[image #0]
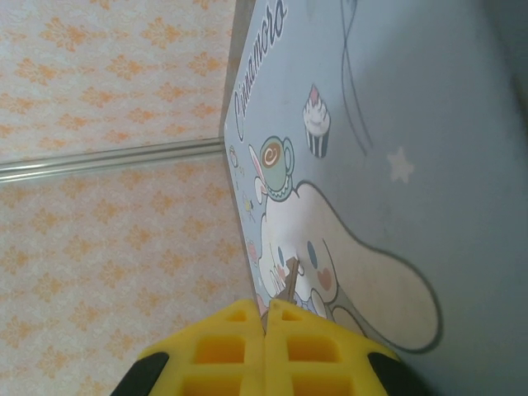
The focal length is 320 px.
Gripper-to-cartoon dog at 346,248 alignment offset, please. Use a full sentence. Lining the jaws up with the cartoon dog at 346,248 requires a translation of 2.2 centimeters to the right and 1.8 centimeters up.
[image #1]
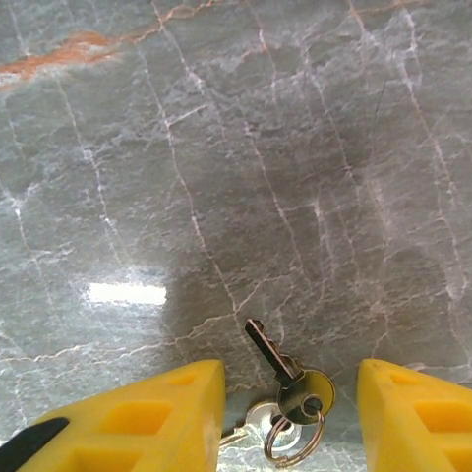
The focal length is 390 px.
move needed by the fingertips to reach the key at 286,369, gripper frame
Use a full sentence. Relative to the jaws and in their own frame, the key at 286,369 is 0.2 centimeters to the left, 0.4 centimeters up and 0.1 centimeters back.
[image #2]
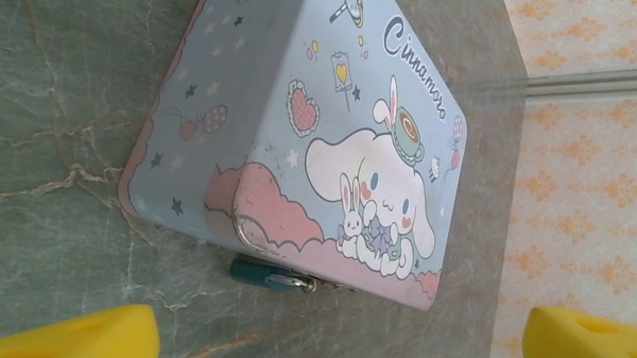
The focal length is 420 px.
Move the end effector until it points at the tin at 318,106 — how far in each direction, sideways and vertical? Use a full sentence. Getting the TCP in line with the tin at 318,106 takes 0.8 centimeters to the left and 2.7 centimeters up.
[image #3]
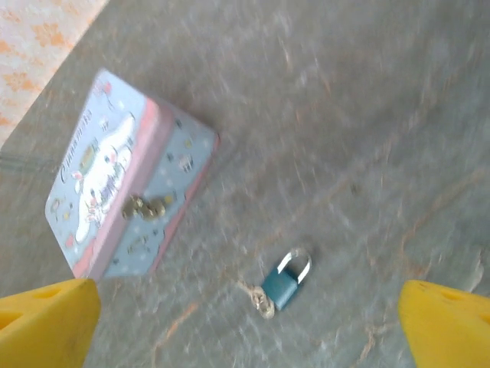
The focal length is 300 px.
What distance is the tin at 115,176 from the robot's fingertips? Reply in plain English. Straight-line range from the fingertips to the tin at 115,176: 19.8 centimeters.
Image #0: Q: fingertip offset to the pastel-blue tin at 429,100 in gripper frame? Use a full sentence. Your fingertips get to the pastel-blue tin at 429,100 if you move the hand 2.9 centimeters to the right, 6.3 centimeters up and 0.9 centimeters back.
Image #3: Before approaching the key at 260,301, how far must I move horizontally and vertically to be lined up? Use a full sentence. To line the gripper up with the key at 260,301, it should move 1.0 centimeters to the right and 11.6 centimeters down.
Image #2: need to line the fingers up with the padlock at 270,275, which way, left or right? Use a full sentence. To reach the padlock at 270,275, the hand has to go left.
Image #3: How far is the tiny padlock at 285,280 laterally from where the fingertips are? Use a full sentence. Measured sideways from the fingers, the position of the tiny padlock at 285,280 is 2.6 centimeters to the right.
